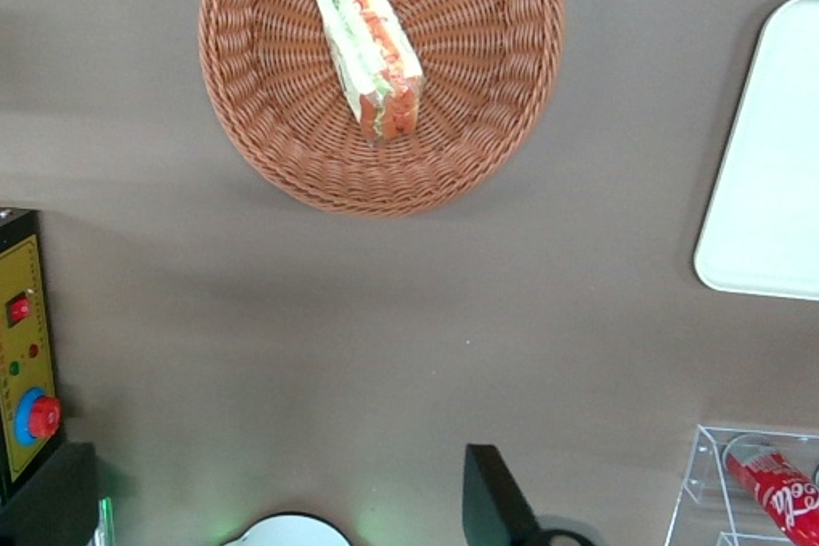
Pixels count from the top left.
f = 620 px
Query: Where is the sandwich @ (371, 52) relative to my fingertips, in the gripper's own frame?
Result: 4.3 cm right, then 14.9 cm up, then 31.7 cm forward
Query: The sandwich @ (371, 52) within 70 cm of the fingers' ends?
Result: yes
